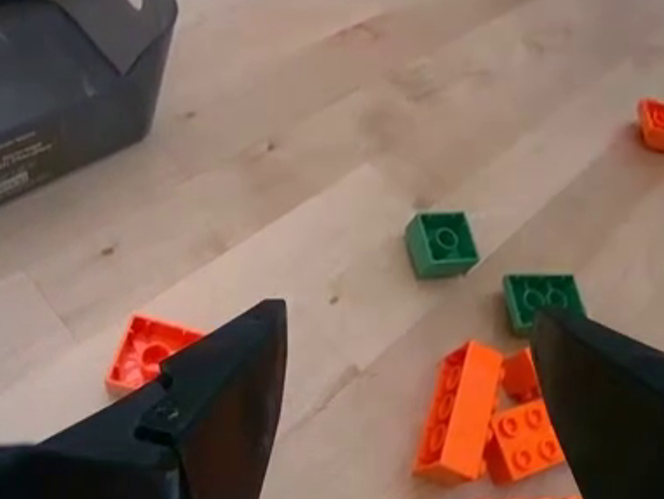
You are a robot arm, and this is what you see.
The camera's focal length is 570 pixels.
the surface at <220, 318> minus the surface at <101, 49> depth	-4.8 cm.
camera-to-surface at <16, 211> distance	28.5 cm.
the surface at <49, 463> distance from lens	3.9 cm.
